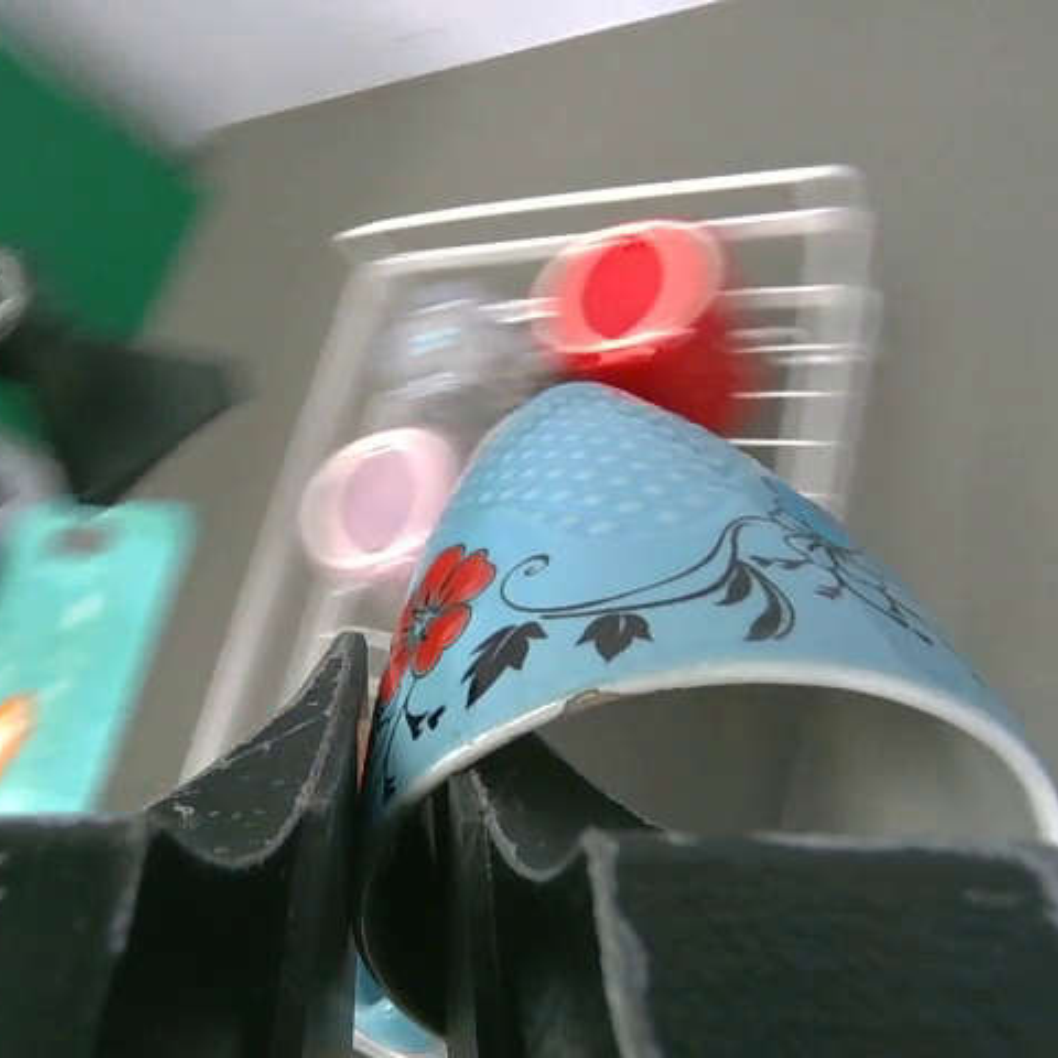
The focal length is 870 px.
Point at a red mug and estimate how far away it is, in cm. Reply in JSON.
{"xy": [633, 320], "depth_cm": 38.0}
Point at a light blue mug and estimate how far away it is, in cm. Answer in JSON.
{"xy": [618, 563], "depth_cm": 9.1}
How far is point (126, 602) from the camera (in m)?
0.679
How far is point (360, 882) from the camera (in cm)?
9.7
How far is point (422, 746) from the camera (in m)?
0.094
